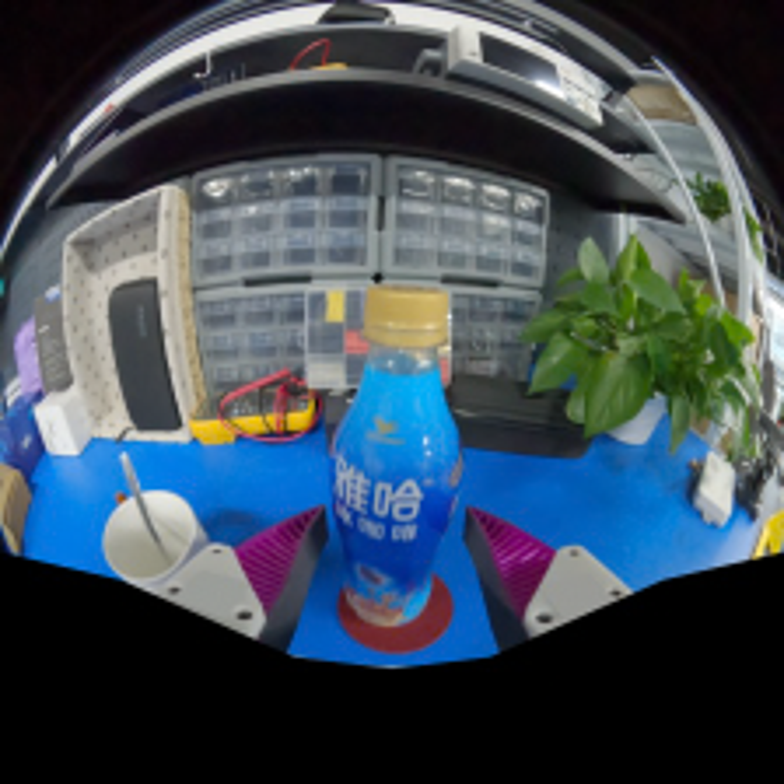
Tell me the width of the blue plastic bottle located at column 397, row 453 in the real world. I'd put it at 5.0 centimetres.
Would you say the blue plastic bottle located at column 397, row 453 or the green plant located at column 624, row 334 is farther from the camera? I'd go with the green plant.
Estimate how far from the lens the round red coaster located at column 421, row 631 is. 16.9 centimetres from the camera.
